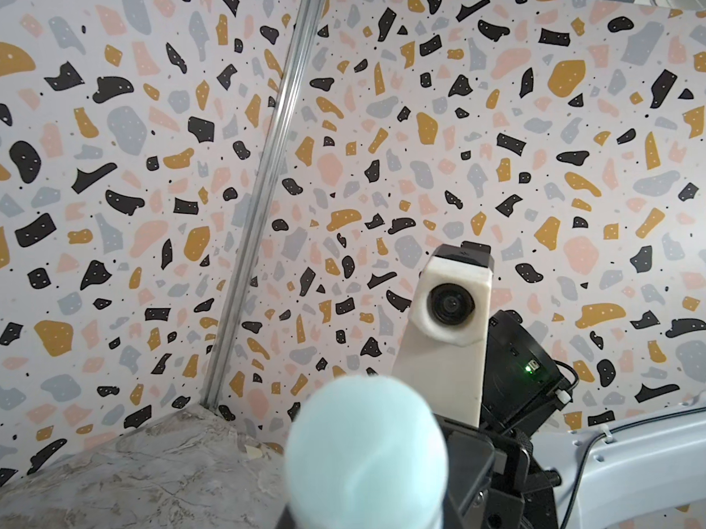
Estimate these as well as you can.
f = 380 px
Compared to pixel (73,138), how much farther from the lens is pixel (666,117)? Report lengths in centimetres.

~10.5cm

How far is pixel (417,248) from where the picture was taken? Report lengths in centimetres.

~73.4cm

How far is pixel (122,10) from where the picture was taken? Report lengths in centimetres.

~51.0cm

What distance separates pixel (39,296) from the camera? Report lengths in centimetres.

~51.4cm

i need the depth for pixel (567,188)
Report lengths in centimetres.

~65.2cm

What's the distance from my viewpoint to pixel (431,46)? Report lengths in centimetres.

~73.6cm

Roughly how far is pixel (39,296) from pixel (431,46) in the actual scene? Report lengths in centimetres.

~73.0cm

